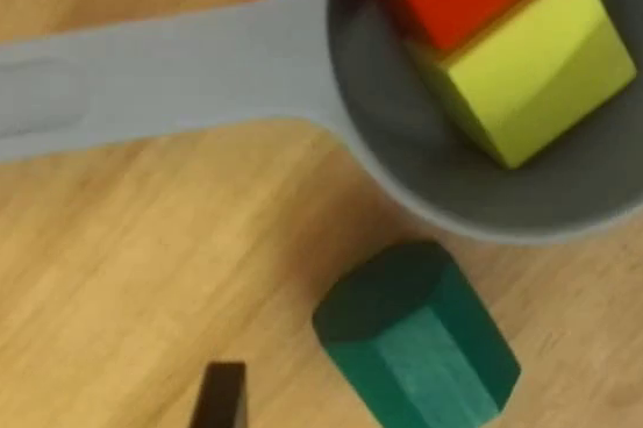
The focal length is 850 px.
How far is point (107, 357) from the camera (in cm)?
22.0
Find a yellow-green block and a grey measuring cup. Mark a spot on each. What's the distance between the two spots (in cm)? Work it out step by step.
Yellow-green block: pixel (545, 65), depth ≈ 17.7 cm
Grey measuring cup: pixel (292, 54), depth ≈ 14.2 cm
Difference in the image plane ≈ 5.2 cm
Depth difference = 17.7 - 14.2 = 3.5 cm
Straight-line distance = √(difference in the image plane² + depth difference²) = √(5.2² + 3.5²) = 6.3 cm
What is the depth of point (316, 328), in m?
0.207
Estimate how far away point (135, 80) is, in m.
0.140
